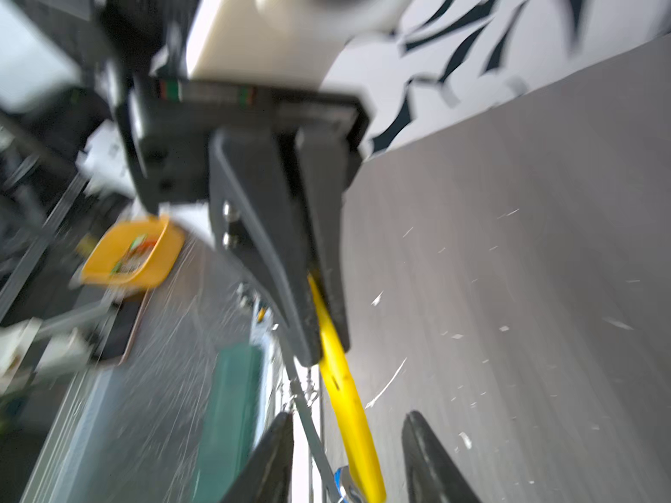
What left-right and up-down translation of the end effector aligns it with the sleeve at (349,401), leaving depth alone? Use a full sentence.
Getting the TCP in line with the sleeve at (349,401) takes 0.0 inches to the right and 0.2 inches up.

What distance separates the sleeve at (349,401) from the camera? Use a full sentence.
Along the camera's viewing axis, the sleeve at (349,401) is 3.8 inches out.

